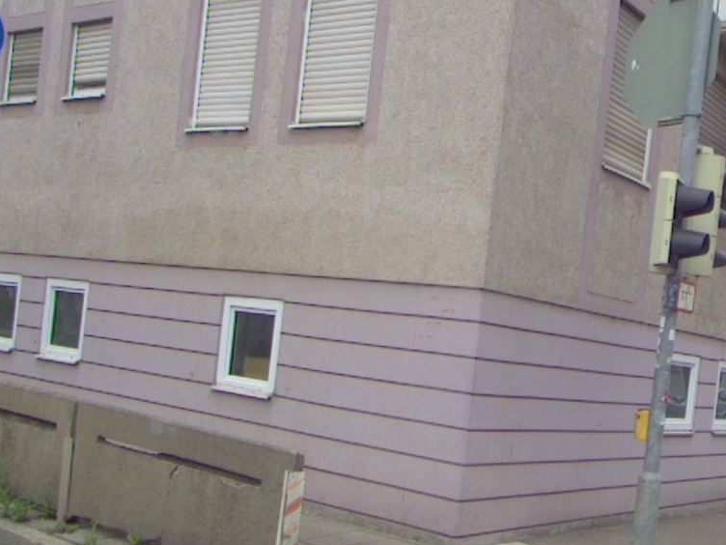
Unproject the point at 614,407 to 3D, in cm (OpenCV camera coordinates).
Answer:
(222, 114, 824)

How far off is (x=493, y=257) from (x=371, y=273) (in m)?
1.17

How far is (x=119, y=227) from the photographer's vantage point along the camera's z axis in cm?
1004

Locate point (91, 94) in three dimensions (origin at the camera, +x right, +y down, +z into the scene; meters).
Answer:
(-2.63, -1.69, 10.76)

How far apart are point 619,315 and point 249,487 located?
12.8ft

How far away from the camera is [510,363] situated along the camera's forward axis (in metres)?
7.08

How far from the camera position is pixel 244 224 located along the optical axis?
8755 millimetres

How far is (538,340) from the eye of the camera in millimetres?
7310

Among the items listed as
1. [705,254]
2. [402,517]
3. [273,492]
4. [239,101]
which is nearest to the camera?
[273,492]

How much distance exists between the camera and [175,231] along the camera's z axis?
9.42 m

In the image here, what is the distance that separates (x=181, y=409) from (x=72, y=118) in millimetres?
3391

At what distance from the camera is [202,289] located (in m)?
9.09

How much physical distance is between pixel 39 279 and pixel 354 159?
456 centimetres

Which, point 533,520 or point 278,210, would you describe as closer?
point 533,520

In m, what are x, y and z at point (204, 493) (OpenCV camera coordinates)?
(-0.92, 1.27, 5.93)

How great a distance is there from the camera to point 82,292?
10.5 meters

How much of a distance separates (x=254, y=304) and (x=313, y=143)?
1429 millimetres

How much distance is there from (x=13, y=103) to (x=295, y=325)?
506 centimetres

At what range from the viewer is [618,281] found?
8.11 metres

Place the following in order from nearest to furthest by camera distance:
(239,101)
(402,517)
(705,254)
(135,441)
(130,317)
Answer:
(705,254)
(135,441)
(402,517)
(239,101)
(130,317)

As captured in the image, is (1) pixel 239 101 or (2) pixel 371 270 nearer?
(2) pixel 371 270

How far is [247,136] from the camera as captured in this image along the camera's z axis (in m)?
8.82

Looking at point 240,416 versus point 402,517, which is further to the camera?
point 240,416
